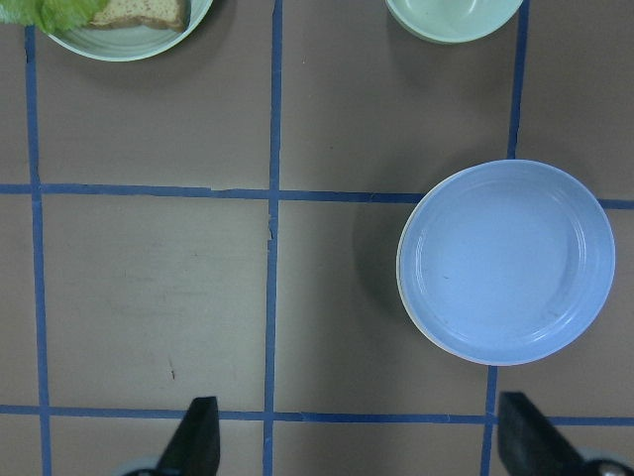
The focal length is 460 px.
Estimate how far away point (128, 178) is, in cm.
46.7
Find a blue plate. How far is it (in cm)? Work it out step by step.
Position in the image: (505, 258)
Edges: (397, 262), (614, 262)
Size in pixels = 614 - 397 = 217 px
Physical size ≈ 21.5 cm
Depth = focal length × physical size / size in pixels = 460 × 21.5 / 217 = 45.6 cm
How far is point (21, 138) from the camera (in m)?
0.461
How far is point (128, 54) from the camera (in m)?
0.438
